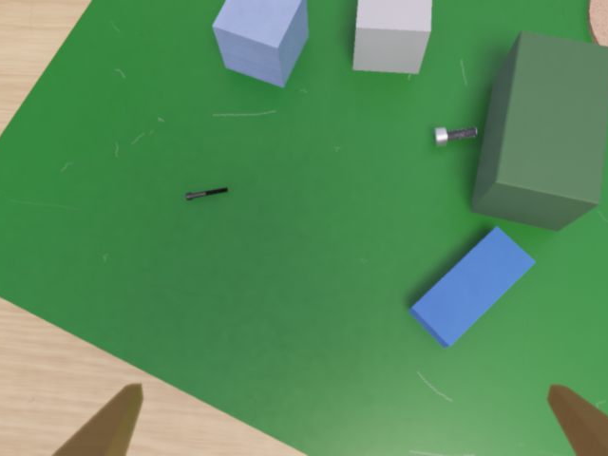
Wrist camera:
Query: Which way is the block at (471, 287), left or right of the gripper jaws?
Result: Right
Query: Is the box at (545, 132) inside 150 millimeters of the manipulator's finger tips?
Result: No
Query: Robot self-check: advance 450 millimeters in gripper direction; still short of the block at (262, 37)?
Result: No
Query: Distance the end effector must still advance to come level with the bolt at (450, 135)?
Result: 22.2 centimeters
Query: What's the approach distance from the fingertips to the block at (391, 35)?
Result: 23.4 centimeters
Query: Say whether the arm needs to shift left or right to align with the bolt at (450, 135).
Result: Right
